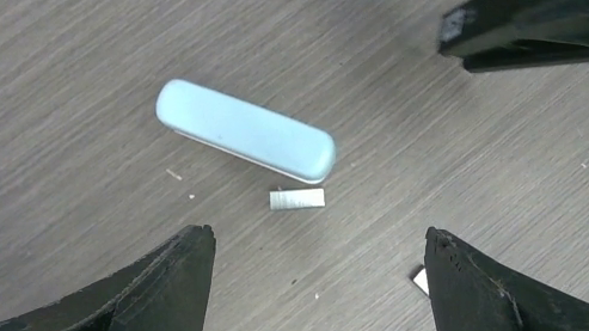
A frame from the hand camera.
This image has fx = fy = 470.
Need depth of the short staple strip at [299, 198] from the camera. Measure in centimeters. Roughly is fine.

30

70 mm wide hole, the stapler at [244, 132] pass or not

yes

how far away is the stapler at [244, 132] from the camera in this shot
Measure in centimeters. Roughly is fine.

25

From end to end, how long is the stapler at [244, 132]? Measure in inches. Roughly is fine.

4

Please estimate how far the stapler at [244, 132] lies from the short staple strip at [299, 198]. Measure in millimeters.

67

